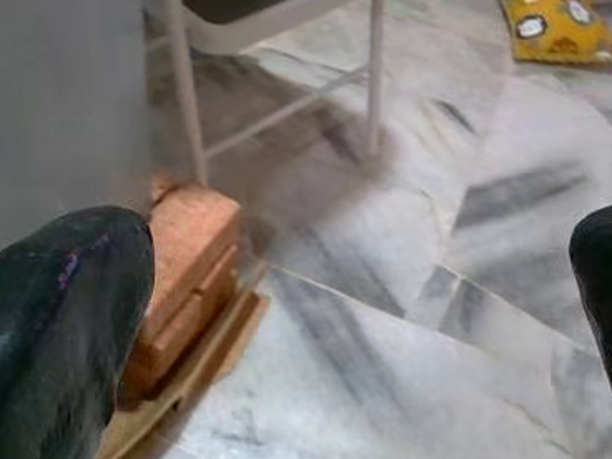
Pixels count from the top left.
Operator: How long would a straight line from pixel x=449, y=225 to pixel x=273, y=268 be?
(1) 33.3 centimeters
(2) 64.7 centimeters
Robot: 1
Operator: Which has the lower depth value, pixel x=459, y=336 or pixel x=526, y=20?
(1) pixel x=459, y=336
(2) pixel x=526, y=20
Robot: 1
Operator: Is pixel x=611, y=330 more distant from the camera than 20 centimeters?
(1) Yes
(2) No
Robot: 2
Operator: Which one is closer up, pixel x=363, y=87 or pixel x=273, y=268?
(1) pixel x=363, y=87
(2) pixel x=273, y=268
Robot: 2
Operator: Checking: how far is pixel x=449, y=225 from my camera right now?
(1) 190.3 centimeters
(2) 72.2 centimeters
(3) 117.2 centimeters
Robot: 3
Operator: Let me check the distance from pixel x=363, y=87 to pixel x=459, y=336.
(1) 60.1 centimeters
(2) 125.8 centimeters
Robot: 1
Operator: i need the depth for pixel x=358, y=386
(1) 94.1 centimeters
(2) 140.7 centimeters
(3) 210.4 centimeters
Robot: 1
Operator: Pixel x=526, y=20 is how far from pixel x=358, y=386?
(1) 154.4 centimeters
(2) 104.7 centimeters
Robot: 2
